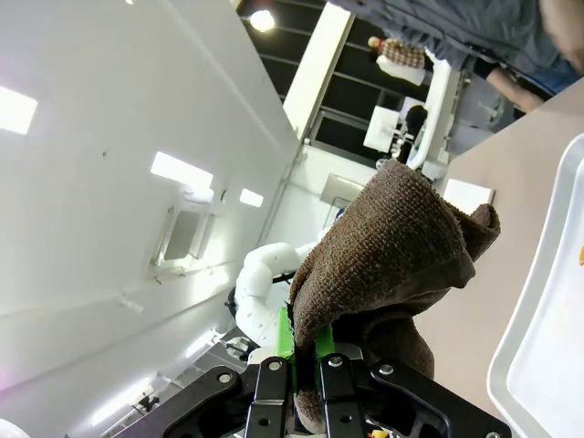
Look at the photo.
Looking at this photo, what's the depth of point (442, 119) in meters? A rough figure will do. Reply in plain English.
Somewhere near 1.7 m.
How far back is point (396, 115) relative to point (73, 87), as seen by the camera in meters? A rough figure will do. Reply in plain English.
Around 3.8 m deeper.
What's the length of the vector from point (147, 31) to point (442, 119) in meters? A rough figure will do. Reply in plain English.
They're about 1.9 m apart.
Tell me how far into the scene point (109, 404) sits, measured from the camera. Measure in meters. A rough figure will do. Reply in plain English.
It's about 2.7 m away.
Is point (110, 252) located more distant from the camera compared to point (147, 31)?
yes
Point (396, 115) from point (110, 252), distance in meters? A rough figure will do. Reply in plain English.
About 4.7 m apart.
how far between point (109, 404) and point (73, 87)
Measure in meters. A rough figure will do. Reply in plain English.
roughly 2.9 m
